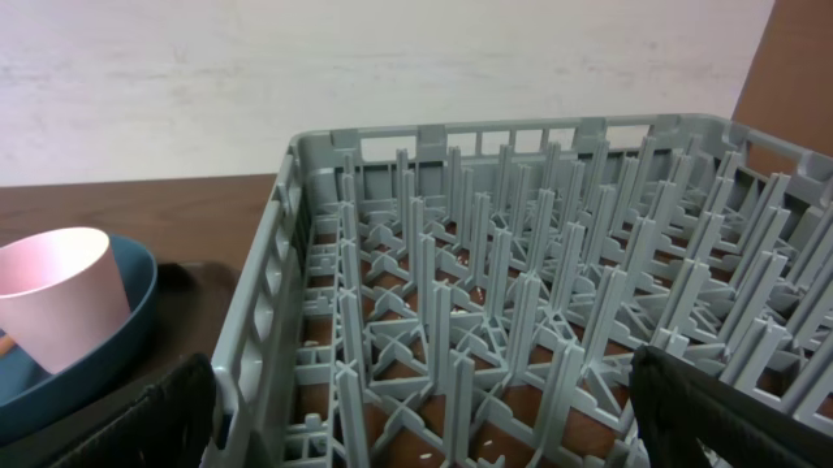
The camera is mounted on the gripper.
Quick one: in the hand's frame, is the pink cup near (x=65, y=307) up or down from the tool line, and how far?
down: 76 millimeters
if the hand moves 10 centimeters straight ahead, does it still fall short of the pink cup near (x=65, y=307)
yes
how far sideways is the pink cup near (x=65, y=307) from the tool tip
left: 211 millimeters
